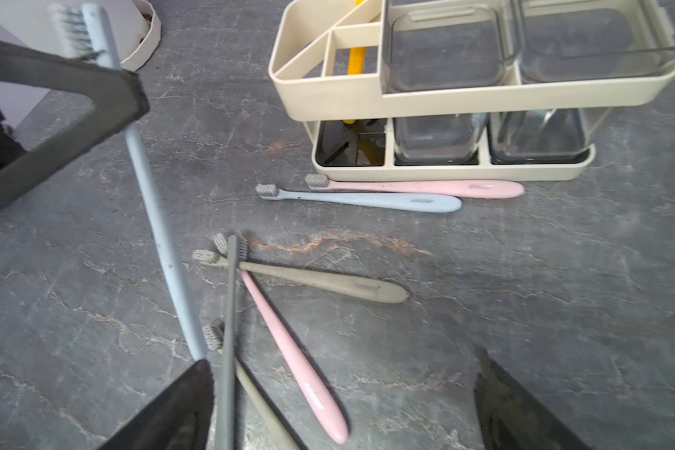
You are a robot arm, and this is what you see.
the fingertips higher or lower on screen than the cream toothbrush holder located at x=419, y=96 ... Lower.
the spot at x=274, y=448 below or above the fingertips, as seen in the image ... Below.
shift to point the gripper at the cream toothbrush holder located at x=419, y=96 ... 4.5cm to the right and 6.8cm up.
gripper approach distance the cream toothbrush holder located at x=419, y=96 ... 12.6cm.
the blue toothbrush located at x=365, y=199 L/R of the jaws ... Right.
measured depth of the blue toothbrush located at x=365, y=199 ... 25.9cm.
